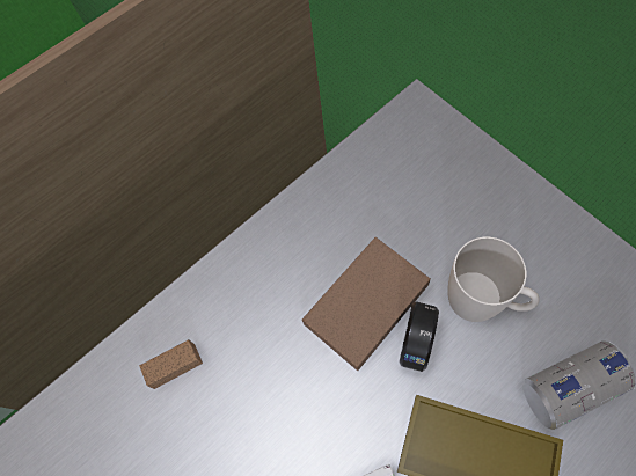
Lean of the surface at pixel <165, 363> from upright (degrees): 90°
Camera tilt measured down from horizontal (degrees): 67°
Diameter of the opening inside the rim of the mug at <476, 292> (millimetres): 85 mm
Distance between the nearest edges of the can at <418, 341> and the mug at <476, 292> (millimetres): 24 mm
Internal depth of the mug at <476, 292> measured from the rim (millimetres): 111 mm
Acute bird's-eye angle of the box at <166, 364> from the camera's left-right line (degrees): 27°
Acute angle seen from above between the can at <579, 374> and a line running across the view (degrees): 23°
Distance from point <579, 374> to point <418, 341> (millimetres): 198 mm
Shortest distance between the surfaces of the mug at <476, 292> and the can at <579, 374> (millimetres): 73 mm
